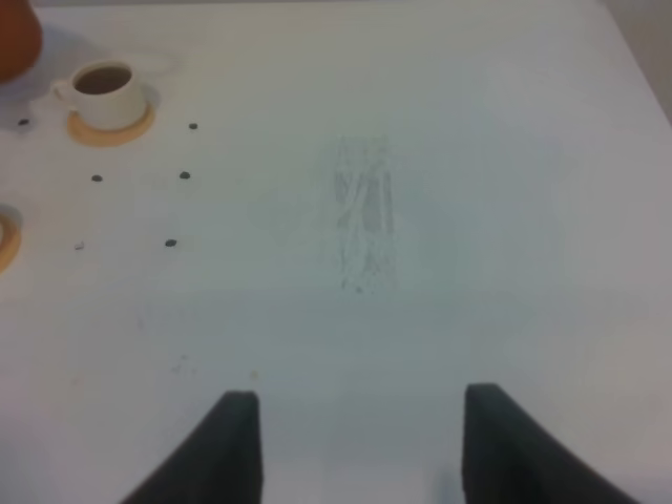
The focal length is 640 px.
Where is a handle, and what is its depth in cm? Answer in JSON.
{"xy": [61, 86], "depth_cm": 53.2}
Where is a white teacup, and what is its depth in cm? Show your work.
Position in the image: (103, 91)
Edges: (85, 65), (117, 129)
Size in the image = sqrt((117 - 85)^2 + (129 - 65)^2) = 72 px
Physical size: about 6.0 cm
Depth = focal length * physical size / size in the image = 640 * 6.0 / 72 = 53.3 cm
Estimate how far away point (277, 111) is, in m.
0.560
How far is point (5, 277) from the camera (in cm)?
44.6
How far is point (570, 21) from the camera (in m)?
0.641
